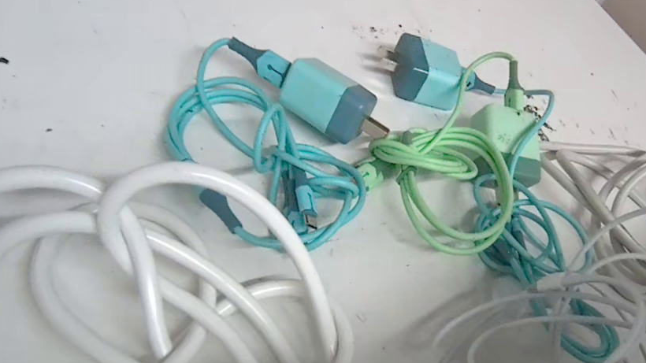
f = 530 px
If this photo were mirrored side-to-side, on which side of centre would the plug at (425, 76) be: right or left?
=> left
Would it be wrong to say the plug is in the left half of the picture?
=> yes
